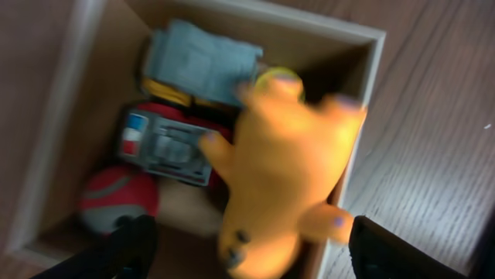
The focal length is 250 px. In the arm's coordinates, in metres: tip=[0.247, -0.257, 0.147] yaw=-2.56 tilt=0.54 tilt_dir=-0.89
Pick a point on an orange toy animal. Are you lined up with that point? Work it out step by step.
Orange toy animal: at (281, 167)
Spot straight below the gripper: (252, 206)
Error right in the picture ≈ 0.014 m
Error up in the picture ≈ 0.022 m
Picture right, in the arm's axes = (cos(yaw), sin(yaw)) = (cos(-2.56), sin(-2.56)) = (-0.836, -0.549)
Picture up, in the arm's axes = (-sin(yaw), cos(yaw)) = (0.549, -0.836)
Move = error right × picture right + error up × picture up = 0.014 × (-0.836, -0.549) + 0.022 × (0.549, -0.836) = (0.000, -0.026) m
Goal = tip + move = (0.247, -0.257) + (0.000, -0.026) = (0.247, -0.283) m
Length of the move = √(0.000² + (-0.026)²) = 0.026 m
Lined up (within 0.02 m)? 0.026 ≥ 0.02, so no
